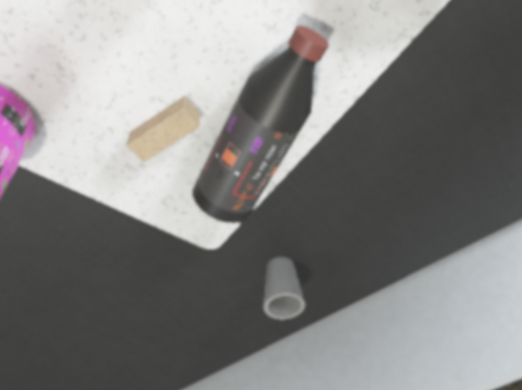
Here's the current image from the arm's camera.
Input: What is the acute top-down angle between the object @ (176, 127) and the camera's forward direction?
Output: 59 degrees
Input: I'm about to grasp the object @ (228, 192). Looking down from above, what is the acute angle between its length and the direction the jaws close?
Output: 63 degrees
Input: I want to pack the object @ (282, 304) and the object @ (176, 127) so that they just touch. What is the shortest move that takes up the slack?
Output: 198mm
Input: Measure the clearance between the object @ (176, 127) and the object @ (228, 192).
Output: 18mm
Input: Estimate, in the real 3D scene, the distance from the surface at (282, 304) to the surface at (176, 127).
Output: 249mm
